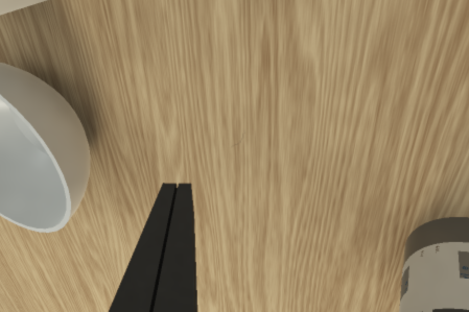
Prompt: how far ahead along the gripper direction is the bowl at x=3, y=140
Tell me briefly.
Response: 10.8 centimeters along the approach axis.

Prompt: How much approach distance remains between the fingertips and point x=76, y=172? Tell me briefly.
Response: Estimated 5.4 centimeters.

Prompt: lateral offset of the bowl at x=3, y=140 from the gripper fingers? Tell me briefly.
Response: 13.9 centimeters to the left, more or less.

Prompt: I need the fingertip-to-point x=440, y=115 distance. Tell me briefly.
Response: 10.3 centimeters from the fingertips.

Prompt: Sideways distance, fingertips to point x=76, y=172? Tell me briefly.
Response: About 6.5 centimeters to the left, I think.

